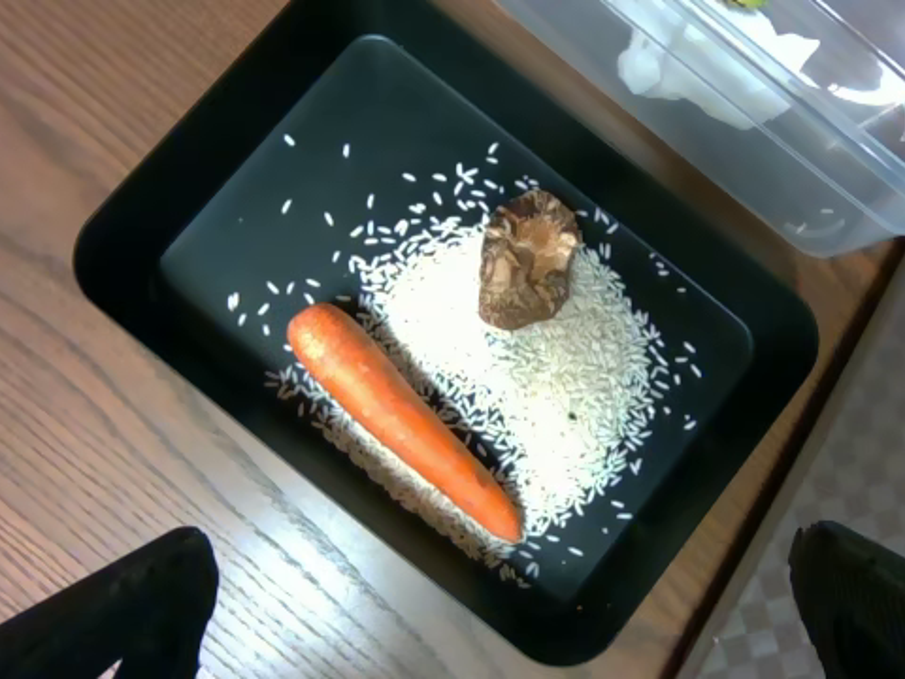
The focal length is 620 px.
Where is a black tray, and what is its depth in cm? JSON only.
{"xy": [423, 100], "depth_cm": 29.7}
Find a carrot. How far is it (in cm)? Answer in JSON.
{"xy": [340, 355], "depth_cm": 25.3}
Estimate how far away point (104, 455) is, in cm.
27.5
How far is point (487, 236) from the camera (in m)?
0.274
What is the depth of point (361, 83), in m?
0.295
